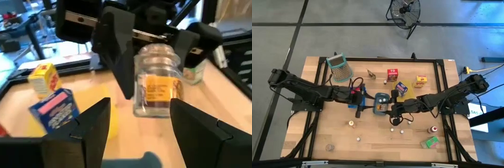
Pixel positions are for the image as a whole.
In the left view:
<question>Aligning with the orange label near (157, 86). Lateral correction? Vertical correction? Roughly is fine. Reply in plain English.</question>
<answer>Aligning the claw with the orange label near (157, 86) in the end effector's frame takes 14 mm to the right and 5 mm up.</answer>
<question>Give me the depth of the orange label near (157, 86). Roughly is fine. Reply in plain English.</question>
<answer>The orange label near (157, 86) is at a depth of 124 mm.</answer>
